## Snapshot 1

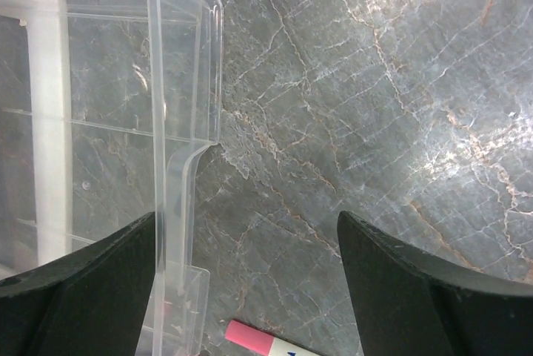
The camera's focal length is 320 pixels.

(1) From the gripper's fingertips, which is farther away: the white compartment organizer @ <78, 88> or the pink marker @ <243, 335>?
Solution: The white compartment organizer
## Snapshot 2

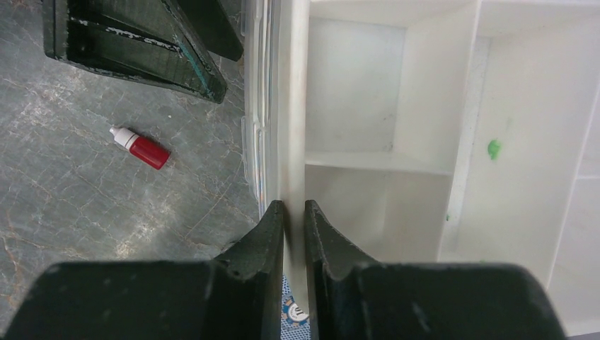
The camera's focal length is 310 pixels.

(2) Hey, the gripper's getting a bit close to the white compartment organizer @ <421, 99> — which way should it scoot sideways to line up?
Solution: Right
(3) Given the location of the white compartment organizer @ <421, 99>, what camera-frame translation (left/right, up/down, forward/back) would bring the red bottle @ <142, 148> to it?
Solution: Right by 248 millimeters, up by 31 millimeters and back by 76 millimeters
